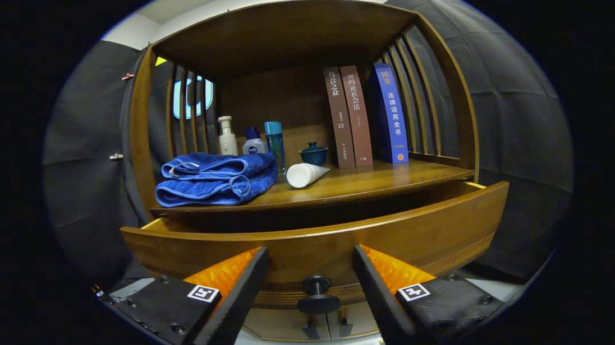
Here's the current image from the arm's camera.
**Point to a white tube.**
(304, 174)

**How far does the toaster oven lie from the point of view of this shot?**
I'd need a view that shows the toaster oven, and this one doesn't.

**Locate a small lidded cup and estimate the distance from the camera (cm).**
(313, 153), 43.0cm

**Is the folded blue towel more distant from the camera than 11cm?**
Yes

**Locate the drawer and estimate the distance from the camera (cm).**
(317, 236), 13.9cm

